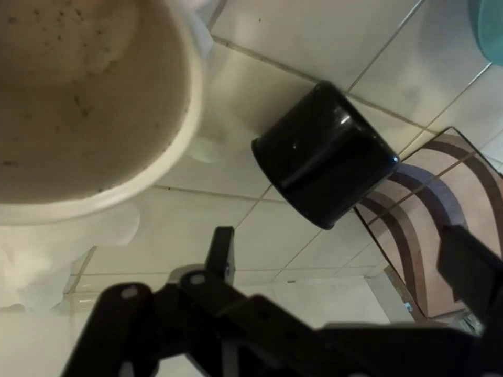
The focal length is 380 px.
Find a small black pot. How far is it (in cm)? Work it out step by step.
Location: (325, 156)
Edge pixels: (285, 114), (361, 199)
Apparent span = √((361 - 285)² + (199 - 114)²) = 114 px
True span ≈ 6.7 cm
Depth = focal length × true span / apparent span = 380 × 6.7 / 114 = 22.3 cm
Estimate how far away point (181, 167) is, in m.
0.263
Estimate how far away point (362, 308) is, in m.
0.550
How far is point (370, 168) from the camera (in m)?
0.211
